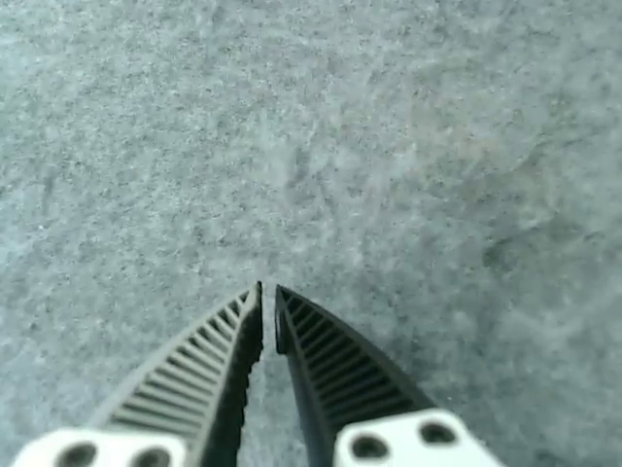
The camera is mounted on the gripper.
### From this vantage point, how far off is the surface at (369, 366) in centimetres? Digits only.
9.8

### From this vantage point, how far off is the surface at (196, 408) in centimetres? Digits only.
8.7

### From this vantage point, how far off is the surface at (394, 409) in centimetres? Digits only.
8.7

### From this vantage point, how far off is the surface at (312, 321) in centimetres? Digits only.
11.6

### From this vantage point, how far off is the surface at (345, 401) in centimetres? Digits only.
9.0

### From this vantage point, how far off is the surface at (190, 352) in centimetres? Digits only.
10.1

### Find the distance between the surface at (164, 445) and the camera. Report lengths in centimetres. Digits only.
7.4

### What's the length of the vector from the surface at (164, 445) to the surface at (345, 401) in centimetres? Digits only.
3.5

